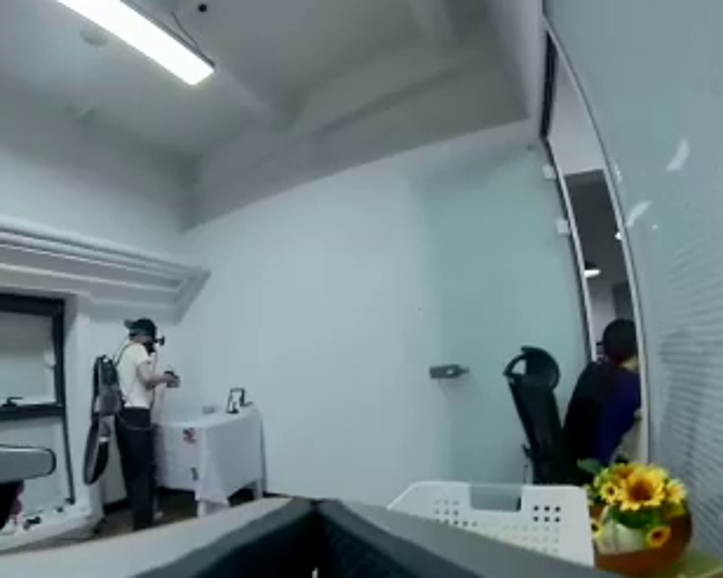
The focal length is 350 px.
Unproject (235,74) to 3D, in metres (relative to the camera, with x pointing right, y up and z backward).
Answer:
(-0.962, 1.754, -2.539)

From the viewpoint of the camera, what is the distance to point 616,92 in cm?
92.7

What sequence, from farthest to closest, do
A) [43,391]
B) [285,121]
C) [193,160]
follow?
1. [193,160]
2. [285,121]
3. [43,391]

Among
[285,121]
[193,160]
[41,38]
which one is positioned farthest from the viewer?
[193,160]

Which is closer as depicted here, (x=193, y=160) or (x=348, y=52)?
(x=348, y=52)

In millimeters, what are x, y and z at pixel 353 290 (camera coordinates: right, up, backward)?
(-58, -7, -2583)

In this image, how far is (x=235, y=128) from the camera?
10.919 feet

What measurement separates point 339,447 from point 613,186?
2.273m

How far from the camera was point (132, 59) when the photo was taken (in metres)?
2.216

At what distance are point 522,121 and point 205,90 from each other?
8.448 feet

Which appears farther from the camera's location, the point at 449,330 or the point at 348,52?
the point at 348,52

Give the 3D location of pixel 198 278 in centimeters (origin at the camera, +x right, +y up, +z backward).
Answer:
(-161.4, 12.6, -329.2)

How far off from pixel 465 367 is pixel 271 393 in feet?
5.125

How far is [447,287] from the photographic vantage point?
2312 mm

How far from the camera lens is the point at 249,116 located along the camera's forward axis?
10.533 feet

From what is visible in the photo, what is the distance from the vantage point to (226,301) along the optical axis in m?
3.092

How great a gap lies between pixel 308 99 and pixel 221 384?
2.751m

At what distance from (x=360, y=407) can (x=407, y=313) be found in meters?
0.744

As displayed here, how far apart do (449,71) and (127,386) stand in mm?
3438

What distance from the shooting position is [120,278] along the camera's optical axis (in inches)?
108.18

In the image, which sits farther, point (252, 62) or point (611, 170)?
point (252, 62)

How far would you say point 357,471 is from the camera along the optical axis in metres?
2.357

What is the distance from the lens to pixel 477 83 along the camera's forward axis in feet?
8.166
